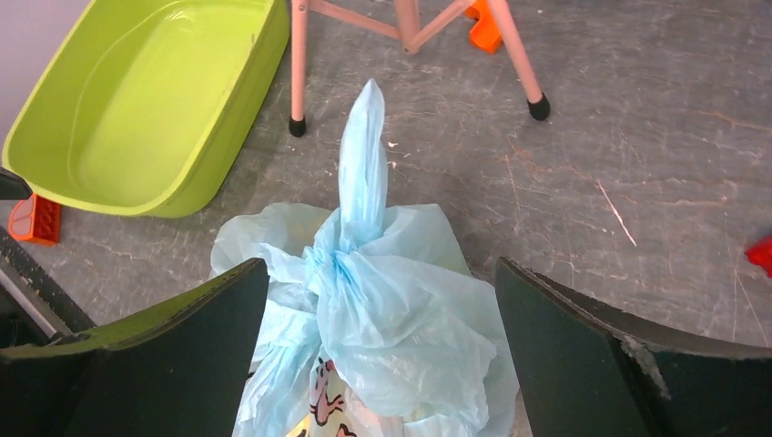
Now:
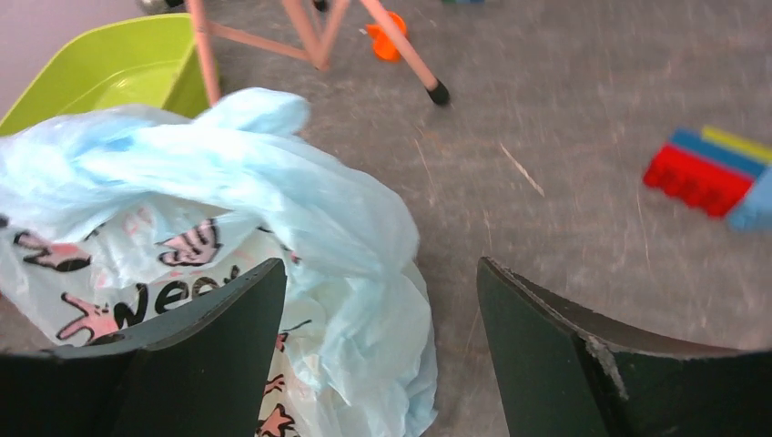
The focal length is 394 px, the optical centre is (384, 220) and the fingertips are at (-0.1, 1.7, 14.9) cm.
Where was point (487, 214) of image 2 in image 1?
[573, 256]
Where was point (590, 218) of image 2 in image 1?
[680, 282]
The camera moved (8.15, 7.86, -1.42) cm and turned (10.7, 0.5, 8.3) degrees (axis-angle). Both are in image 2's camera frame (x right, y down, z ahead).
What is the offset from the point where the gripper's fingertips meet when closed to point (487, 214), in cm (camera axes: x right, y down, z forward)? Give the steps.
In image 1: (573, 256)
Lens distortion: small
Corrected for the turn = (573, 256) rotated by (-10.7, -0.5, -8.3) degrees = (583, 303)
Shift in x = 583 − 487 = 96 px
Pixels from centre = 583 − 384 = 199 px
Depth = (focal length × move right − pixels from centre × move ahead) ÷ shift = (394 × 8.15 − 199 × (-1.42)) ÷ 96 = (3211.1 − (-282.58)) ÷ 96 = 3493.68 ÷ 96 = 36.4 cm
Right of the camera = (x − centre x) × depth ÷ focal length = (487 − 384) × 36.4 ÷ 394 = 9.5 cm
Down from the camera = (y − centre y) × depth ÷ focal length = (214 − 220) × 36.4 ÷ 394 = -0.6 cm
From the fingertips = (right, down, depth) − fingertips = (9.5, -0.6, 36.4) − (-0.1, 1.7, 14.9) = (9.6, -2.3, 21.5) cm
Would closing now pinch that exact spot? no
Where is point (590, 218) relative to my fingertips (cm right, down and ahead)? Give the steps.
In image 1: (680, 282)
Lens distortion: small
Corrected for the turn = (680, 282) rotated by (-10.7, -0.5, -8.3) degrees = (697, 314)
Shift in x = 697 − 590 = 107 px
Pixels from centre = 697 − 384 = 313 px
Depth = (focal length × move right − pixels from centre × move ahead) ÷ shift = (394 × 8.15 − 313 × (-1.42)) ÷ 107 = (3211.1 − (-444.46)) ÷ 107 = 3655.56 ÷ 107 = 34.2 cm
Right of the camera ≈ 18.1 cm
Down from the camera ≈ -0.2 cm
From the fingertips = (right, down, depth) − fingertips = (18.1, -0.2, 34.2) − (-0.1, 1.7, 14.9) = (18.2, -1.9, 19.3) cm
Would closing now pinch that exact spot? no
